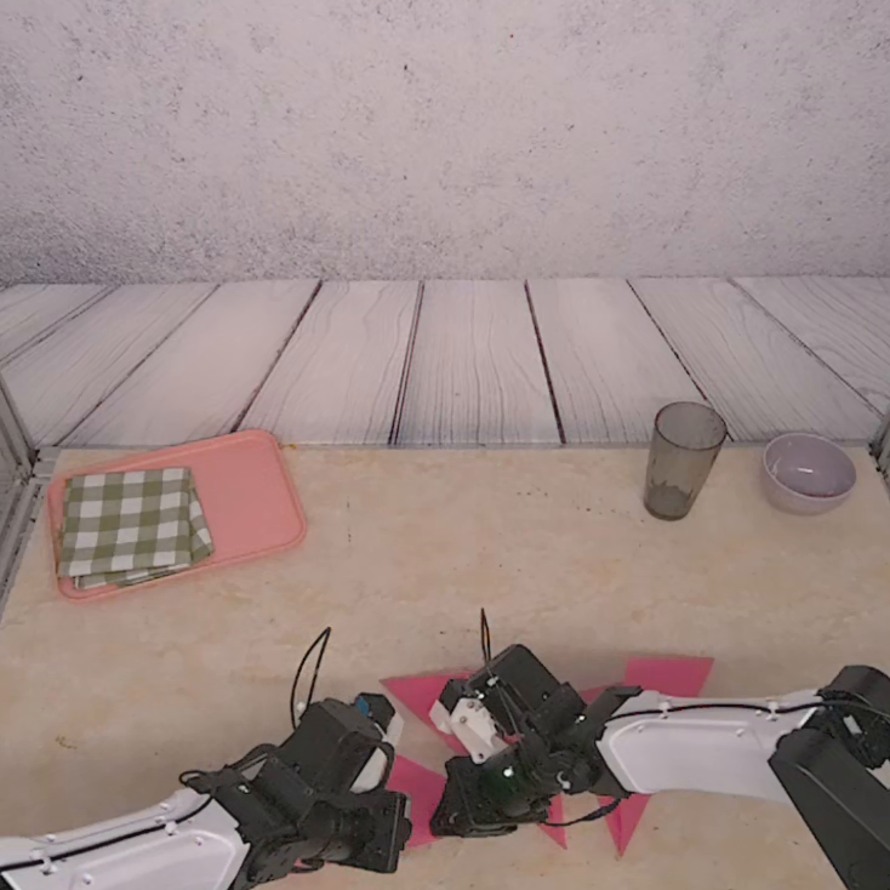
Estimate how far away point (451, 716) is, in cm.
88.0
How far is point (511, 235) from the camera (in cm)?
104.4
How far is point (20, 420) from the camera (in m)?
1.231
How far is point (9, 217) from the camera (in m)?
1.019
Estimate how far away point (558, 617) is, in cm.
107.1
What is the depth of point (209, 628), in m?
1.054
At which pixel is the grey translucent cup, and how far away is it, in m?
(685, 444), 1.070 m
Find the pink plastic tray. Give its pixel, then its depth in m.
(250, 483), 1.206 m
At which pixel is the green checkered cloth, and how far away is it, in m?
(117, 530), 1.139 m
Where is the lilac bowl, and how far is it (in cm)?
(803, 472), 116.5 cm
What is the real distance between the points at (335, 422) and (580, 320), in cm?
34.9
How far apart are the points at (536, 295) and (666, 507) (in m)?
0.310
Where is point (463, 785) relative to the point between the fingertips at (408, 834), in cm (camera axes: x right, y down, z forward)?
5.0, -6.3, -5.3
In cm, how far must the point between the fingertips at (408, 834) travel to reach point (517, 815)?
11.7
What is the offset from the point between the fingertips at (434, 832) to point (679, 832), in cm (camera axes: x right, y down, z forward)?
23.8, -0.2, -0.5
